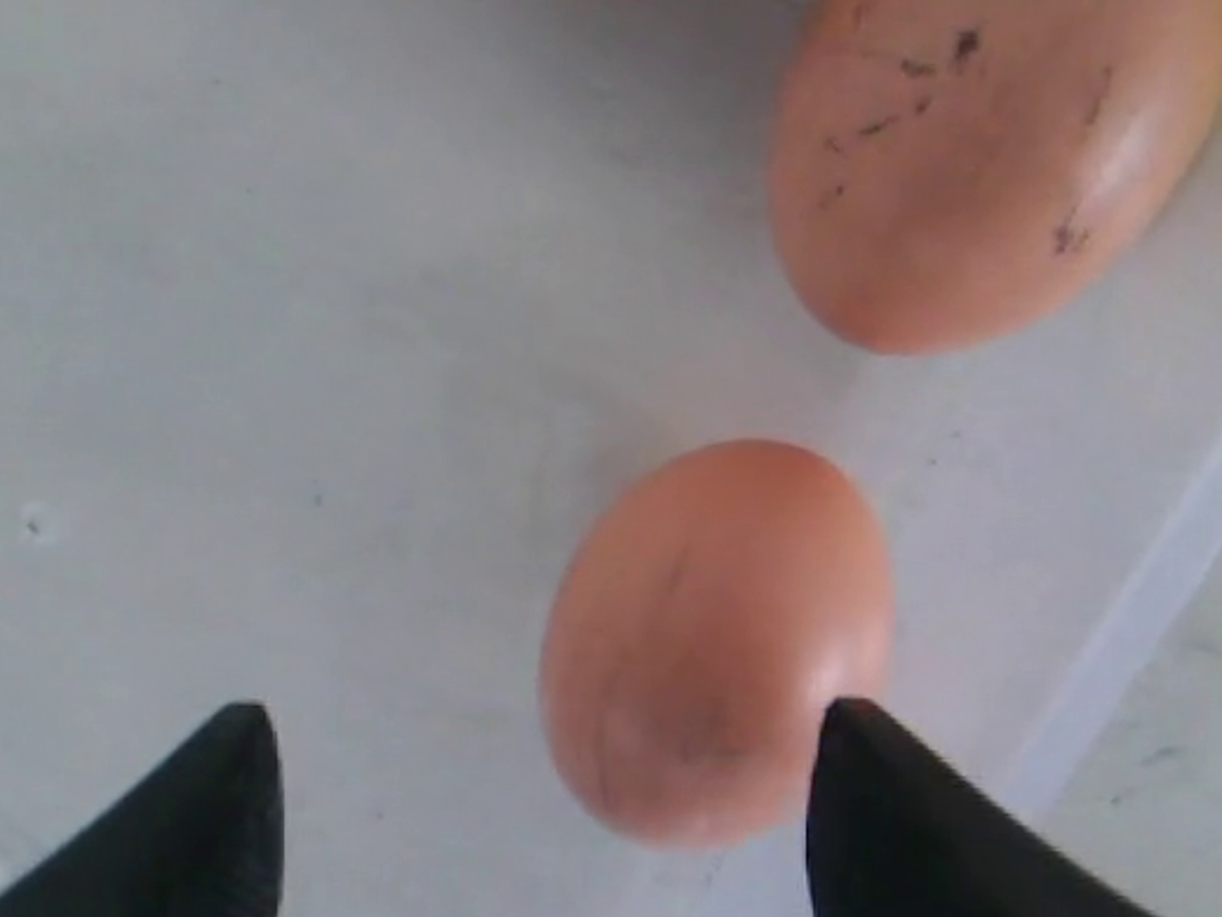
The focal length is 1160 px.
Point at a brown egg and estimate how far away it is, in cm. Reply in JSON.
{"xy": [722, 607], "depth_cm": 13.1}
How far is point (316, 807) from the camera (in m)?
0.202
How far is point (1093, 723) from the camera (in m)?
0.177
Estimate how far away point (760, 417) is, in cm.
16.9
